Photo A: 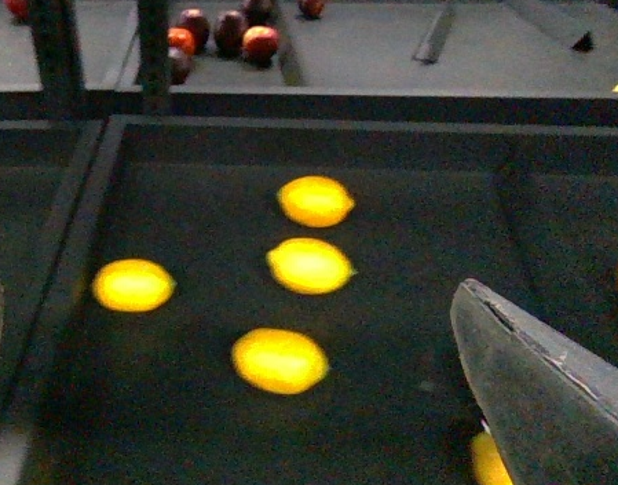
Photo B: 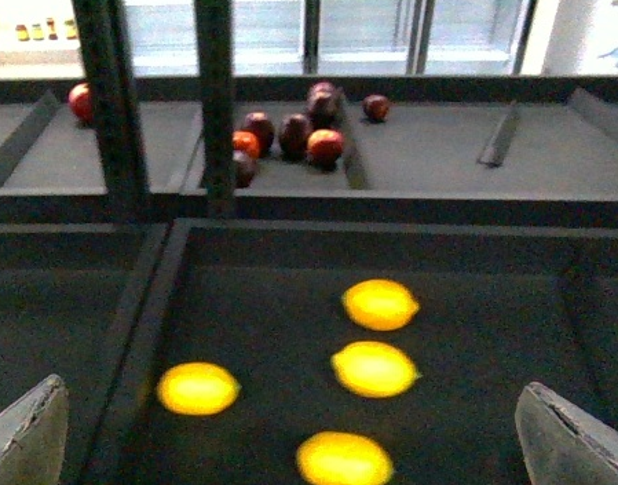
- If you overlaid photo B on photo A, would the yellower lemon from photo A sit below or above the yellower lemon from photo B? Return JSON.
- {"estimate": "above"}
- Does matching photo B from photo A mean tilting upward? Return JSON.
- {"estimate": "yes"}
